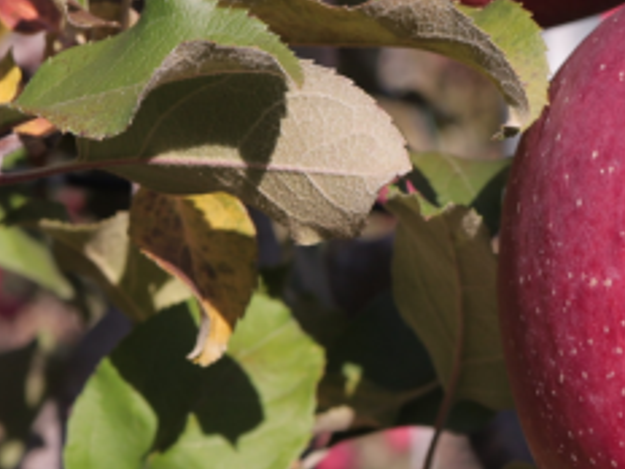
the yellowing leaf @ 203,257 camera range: 351 millimeters
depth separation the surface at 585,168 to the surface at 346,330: 93 millimeters
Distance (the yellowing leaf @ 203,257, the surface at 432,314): 41 millimeters
